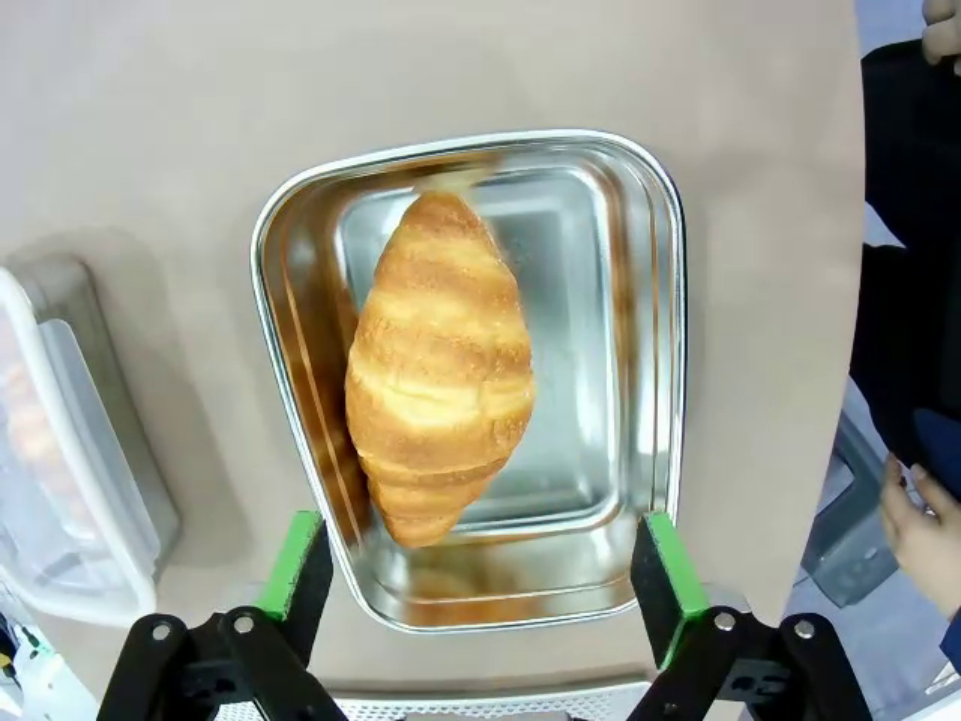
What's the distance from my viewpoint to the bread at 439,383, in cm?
17.2

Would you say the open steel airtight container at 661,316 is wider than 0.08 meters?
yes

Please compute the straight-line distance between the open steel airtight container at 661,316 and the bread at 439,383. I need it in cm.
7.4

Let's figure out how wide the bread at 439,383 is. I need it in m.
0.063

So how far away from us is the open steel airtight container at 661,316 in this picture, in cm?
16.6

